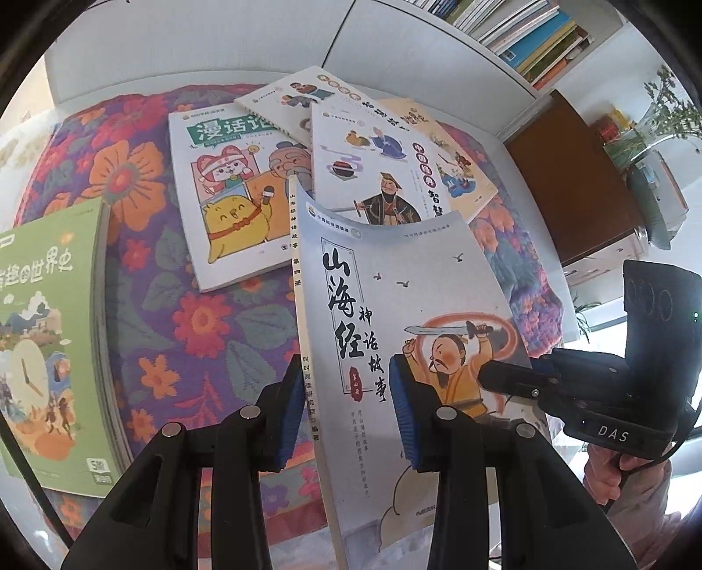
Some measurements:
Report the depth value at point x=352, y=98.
Approximately 30.2 centimeters.
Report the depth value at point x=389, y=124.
Approximately 31.0 centimeters.
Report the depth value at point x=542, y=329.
Approximately 33.6 centimeters.
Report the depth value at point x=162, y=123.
Approximately 20.0 centimeters.
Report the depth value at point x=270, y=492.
Approximately 15.2 centimeters.
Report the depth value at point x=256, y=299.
Approximately 19.8 centimeters.
